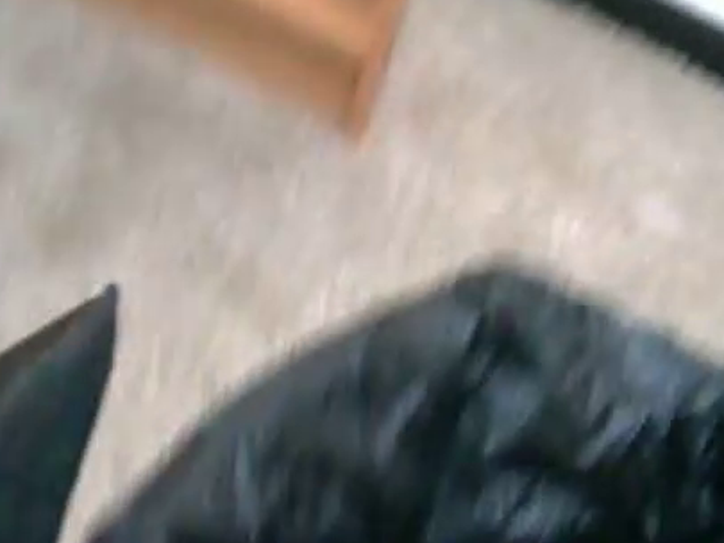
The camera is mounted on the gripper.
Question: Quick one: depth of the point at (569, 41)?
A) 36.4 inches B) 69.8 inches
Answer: A

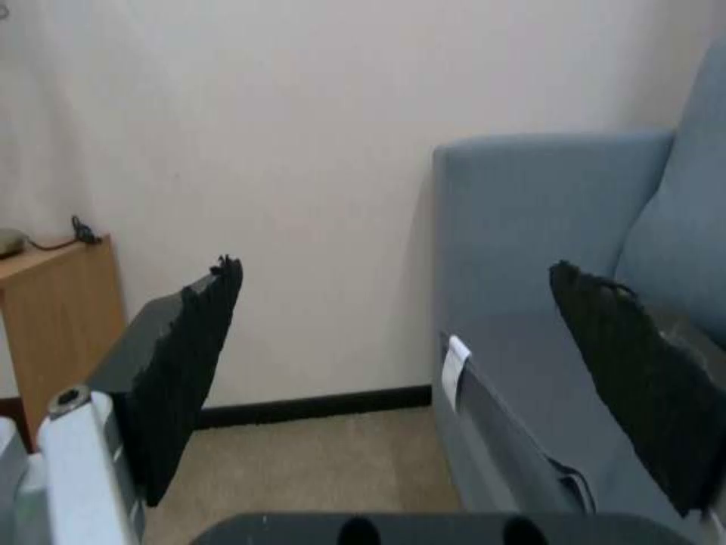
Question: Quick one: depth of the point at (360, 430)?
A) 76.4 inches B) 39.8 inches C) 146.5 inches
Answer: B

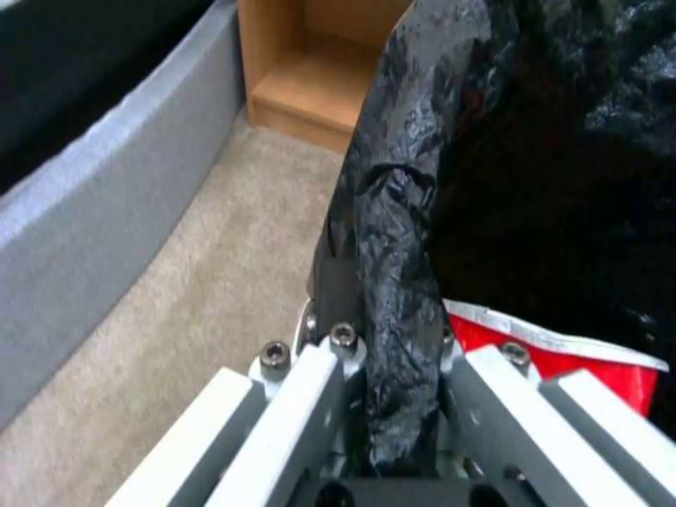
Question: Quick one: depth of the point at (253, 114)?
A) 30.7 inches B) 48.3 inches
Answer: A

